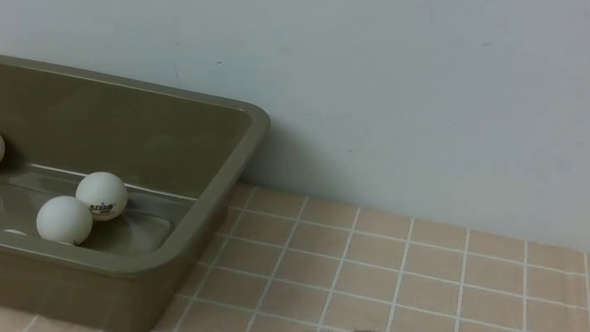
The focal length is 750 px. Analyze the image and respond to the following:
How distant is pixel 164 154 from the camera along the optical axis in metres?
0.644

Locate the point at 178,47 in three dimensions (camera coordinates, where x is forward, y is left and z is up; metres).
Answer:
(0.633, 0.097, 0.099)

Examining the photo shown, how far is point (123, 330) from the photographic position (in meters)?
0.508

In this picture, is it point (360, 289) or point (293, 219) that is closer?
point (360, 289)

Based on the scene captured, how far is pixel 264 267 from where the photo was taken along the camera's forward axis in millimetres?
584

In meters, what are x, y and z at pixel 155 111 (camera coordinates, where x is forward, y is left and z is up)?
(0.629, 0.116, 0.045)

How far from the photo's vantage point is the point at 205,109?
61.5 centimetres

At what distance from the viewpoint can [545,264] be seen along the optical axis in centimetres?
60.5

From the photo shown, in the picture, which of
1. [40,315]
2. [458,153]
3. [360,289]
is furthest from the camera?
[458,153]

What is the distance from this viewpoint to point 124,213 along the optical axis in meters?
0.630

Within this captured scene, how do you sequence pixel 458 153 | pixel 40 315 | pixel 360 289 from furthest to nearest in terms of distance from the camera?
pixel 458 153
pixel 360 289
pixel 40 315

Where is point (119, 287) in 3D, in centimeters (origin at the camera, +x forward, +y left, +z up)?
(46.8, 10.9, -7.6)

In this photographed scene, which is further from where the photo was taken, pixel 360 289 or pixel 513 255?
pixel 513 255

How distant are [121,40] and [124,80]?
0.036 meters

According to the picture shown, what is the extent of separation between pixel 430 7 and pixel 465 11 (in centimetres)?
2.6

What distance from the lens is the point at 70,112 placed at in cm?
65.1

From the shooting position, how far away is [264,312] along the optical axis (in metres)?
0.540

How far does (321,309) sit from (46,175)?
286 millimetres

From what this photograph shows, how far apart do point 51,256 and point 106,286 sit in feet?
0.133

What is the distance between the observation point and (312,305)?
54.9 centimetres

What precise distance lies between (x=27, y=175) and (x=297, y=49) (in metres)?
0.267

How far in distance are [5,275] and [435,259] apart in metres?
0.322

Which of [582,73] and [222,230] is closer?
[582,73]
